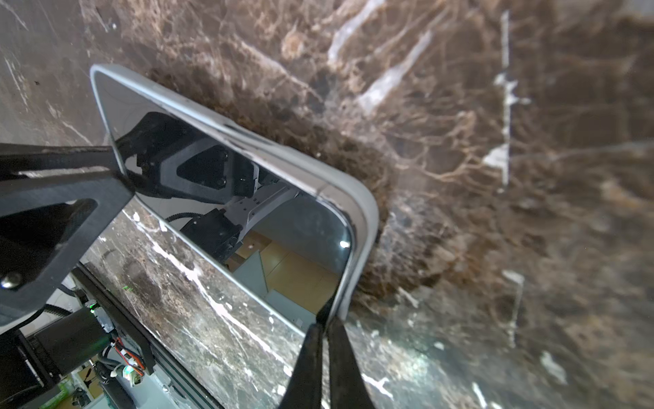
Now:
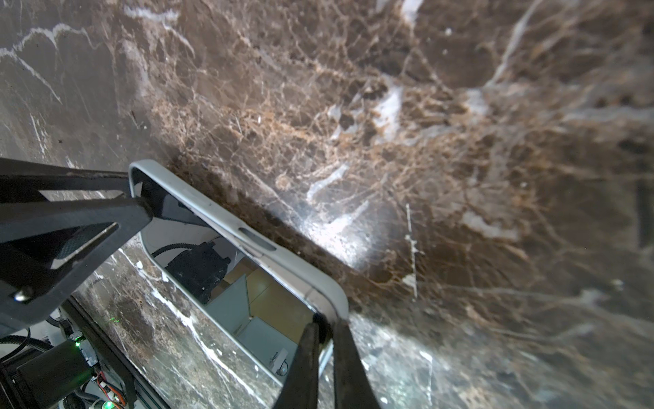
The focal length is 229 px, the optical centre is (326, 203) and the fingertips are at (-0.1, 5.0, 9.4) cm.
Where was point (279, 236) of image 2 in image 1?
[290, 136]
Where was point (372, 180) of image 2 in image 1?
out of view
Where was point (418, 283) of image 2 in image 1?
[511, 158]
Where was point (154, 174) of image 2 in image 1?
[120, 75]
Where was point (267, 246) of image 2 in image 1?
[265, 142]
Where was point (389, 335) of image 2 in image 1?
[454, 254]
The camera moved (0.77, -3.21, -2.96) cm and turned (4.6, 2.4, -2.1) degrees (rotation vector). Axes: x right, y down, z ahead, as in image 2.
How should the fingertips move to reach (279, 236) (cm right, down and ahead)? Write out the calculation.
In image 1: (290, 136)
Lens distortion: small
Corrected for the turn = (290, 136) rotated by (-4.6, -2.4, 2.1) degrees = (283, 154)
Parallax in y = 154 - 236 = -82 px
Pixels from centre = 154 - 203 = -49 px
Depth = (focal length × move down - pixels from centre × move ahead) / parallax = (229 × (-3.21) - (-49) × (-2.96)) / (-82) = (-735.09 - 145.04) / (-82) = -880.13 / (-82) = 10.7 cm
Right of the camera = (x - centre x) × depth / focal length = (279 - 326) × 10.7 / 229 = -2.2 cm
Down from the camera = (y - centre y) × depth / focal length = (236 - 203) × 10.7 / 229 = 1.5 cm
From the fingertips = (right, down, depth) - fingertips = (-2.2, 1.5, 10.7) - (-0.1, 5.0, 9.4) = (-2.1, -3.5, 1.3) cm
If I closed now, would that point be between the fingertips? no
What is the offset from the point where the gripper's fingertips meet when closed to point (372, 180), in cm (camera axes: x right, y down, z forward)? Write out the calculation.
In image 1: out of view, so can't triangulate
Estimated depth ≈ 8.5 cm
Right of the camera = (x - centre x) × depth / focal length = (372 - 326) × 8.5 / 229 = 1.7 cm
Down from the camera = (y - centre y) × depth / focal length = (180 - 203) × 8.5 / 229 = -0.9 cm
From the fingertips = (right, down, depth) - fingertips = (1.7, -0.9, 8.5) - (-0.1, 5.0, 9.4) = (1.8, -5.9, -0.9) cm
If I closed now, would that point be between the fingertips? no
